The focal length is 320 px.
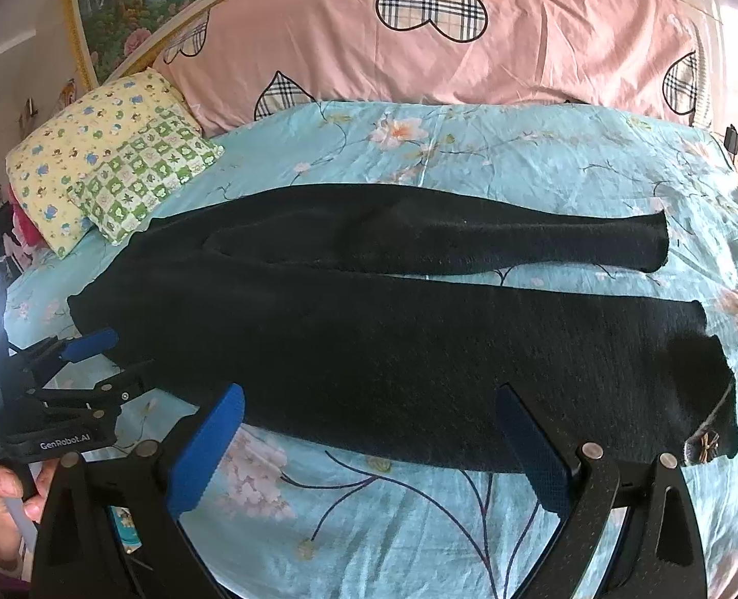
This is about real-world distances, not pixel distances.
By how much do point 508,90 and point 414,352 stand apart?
0.551 meters

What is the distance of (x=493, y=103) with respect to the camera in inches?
18.88

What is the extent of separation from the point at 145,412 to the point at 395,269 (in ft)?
0.797

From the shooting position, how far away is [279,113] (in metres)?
0.600

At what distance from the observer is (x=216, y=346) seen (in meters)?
0.225

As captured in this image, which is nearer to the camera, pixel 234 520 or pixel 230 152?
pixel 234 520

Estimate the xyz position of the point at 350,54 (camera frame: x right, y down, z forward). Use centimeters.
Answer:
(-3.7, -47.6, 47.8)

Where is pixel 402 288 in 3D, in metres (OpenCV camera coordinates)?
(0.022, -0.007, 0.212)

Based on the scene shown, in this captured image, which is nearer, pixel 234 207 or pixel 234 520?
pixel 234 520

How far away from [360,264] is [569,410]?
0.591 ft

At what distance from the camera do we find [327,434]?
0.156 metres

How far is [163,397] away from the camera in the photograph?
0.705 ft

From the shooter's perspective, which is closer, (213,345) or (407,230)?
(213,345)

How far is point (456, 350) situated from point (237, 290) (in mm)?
190

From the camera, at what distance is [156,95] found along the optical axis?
56.5 cm

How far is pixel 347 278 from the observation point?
234mm

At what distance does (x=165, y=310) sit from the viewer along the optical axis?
0.271 m
